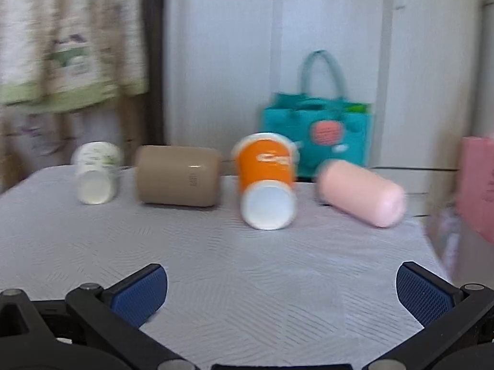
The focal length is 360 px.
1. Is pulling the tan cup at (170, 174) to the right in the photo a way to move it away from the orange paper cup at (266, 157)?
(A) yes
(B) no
B
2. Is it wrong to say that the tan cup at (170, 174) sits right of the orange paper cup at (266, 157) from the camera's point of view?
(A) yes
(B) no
A
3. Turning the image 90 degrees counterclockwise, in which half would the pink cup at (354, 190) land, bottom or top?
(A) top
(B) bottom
A
